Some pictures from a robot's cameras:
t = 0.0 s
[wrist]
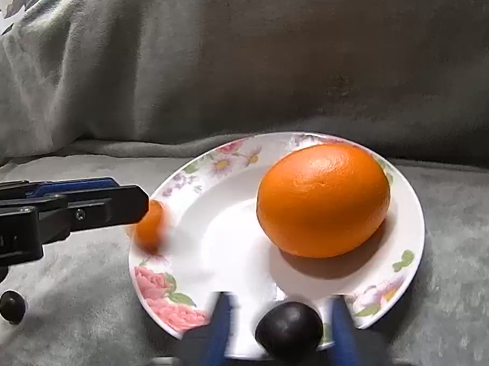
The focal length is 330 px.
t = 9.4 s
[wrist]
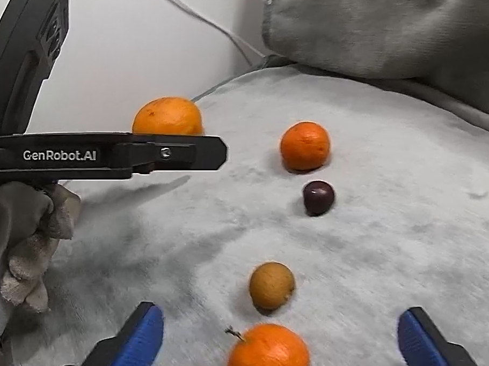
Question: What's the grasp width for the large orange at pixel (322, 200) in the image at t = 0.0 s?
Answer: ~7.4 cm

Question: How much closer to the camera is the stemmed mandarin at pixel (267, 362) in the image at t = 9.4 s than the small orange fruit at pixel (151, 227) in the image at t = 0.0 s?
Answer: 6.4 cm

